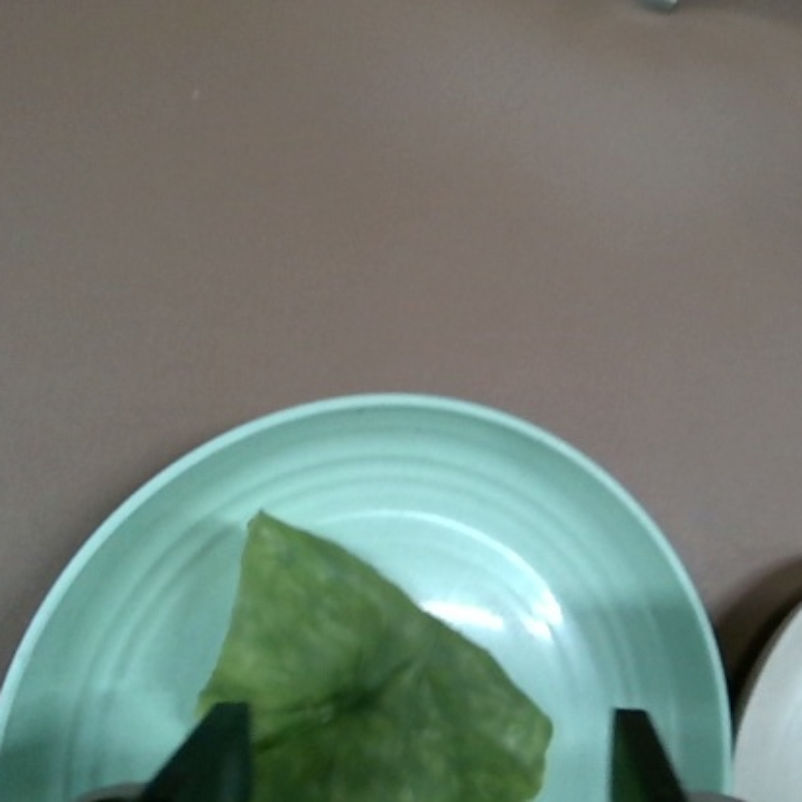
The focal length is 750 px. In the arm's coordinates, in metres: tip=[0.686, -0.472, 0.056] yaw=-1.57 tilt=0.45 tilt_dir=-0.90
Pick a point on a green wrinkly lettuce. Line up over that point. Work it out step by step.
Green wrinkly lettuce: pixel (397, 743)
Going straight down, the gripper lands at: (389, 730)
Gap right in the image ~ 0.002 m
Gap up in the image ~ -0.004 m
Image right, in the arm's axes = (cos(yaw), sin(yaw)) = (cos(-1.57), sin(-1.57)) = (0.001, -1.000)
Image up, in the arm's axes = (-sin(yaw), cos(yaw)) = (1.000, 0.001)
Move = gap right * image right + gap up * image up = 0.002 * (0.001, -1.000) + (-0.004) * (1.000, 0.001) = (-0.004, -0.002) m
Goal = tip + move = (0.686, -0.472) + (-0.004, -0.002) = (0.682, -0.474) m
Distance to move = sqrt((-0.004)**2 + (-0.002)**2) = 0.004 m
Lined up before moving (within 0.02 m)? 0.004 < 0.02, so yes
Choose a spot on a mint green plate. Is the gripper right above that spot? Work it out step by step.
Mint green plate: pixel (482, 513)
Going straight down, the gripper lands at: (389, 730)
Gap right in the image ~ 0.031 m
Gap up in the image ~ 0.060 m
Image right, in the arm's axes = (cos(yaw), sin(yaw)) = (cos(-1.57), sin(-1.57)) = (0.001, -1.000)
Image up, in the arm's axes = (-sin(yaw), cos(yaw)) = (1.000, 0.001)
Move = gap right * image right + gap up * image up = 0.031 * (0.001, -1.000) + 0.060 * (1.000, 0.001) = (0.060, -0.031) m
Goal = tip + move = (0.686, -0.472) + (0.060, -0.031) = (0.746, -0.503) m
Distance to move = sqrt(0.060**2 + (-0.031)**2) = 0.068 m
Lined up (within 0.02 m)? 0.068 >= 0.02, so no
